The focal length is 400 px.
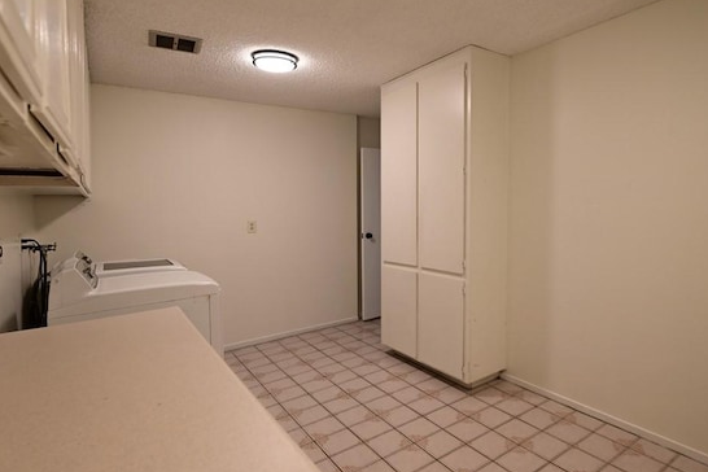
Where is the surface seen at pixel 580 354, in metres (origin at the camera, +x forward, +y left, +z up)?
(2.41, -1.40, -0.73)

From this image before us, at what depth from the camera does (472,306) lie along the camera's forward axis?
2.66 m

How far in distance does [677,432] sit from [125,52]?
383 centimetres

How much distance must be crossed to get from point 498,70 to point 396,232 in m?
1.37

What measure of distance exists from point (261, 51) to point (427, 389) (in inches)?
99.0

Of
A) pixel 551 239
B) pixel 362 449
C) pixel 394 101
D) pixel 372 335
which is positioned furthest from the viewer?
pixel 372 335

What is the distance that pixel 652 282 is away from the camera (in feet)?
6.74

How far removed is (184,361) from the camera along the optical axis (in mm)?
1144

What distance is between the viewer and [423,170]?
9.70 feet

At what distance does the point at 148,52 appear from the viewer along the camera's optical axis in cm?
262

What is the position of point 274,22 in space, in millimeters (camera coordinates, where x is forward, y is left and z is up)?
(2232, 426, 1152)

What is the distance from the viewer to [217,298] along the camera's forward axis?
2.39 meters

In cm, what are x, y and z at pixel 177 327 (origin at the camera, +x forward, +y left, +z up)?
(148, 63, -33)

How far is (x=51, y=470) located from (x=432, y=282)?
250cm

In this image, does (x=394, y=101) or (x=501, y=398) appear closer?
(x=501, y=398)

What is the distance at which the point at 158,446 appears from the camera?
2.40 ft

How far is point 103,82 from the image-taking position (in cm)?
318

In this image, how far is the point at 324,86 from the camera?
335 centimetres

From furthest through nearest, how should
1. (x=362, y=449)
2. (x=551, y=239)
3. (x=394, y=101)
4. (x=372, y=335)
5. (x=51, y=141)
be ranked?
(x=372, y=335), (x=394, y=101), (x=551, y=239), (x=362, y=449), (x=51, y=141)

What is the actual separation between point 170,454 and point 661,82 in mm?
2563

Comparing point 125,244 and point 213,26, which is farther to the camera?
point 125,244

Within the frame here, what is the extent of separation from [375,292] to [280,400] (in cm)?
209
